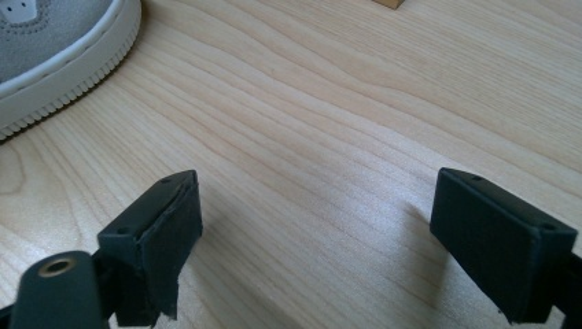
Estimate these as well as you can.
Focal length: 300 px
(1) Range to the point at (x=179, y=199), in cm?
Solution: Roughly 7.3 centimeters.
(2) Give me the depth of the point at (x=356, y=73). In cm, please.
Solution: Roughly 13.6 centimeters.
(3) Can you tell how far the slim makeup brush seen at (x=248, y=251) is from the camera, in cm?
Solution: There isn't a slim makeup brush in this view.
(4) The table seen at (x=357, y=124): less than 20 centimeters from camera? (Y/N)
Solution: Y.
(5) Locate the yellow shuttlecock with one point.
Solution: I can't tell, because I don't see any yellow shuttlecock.
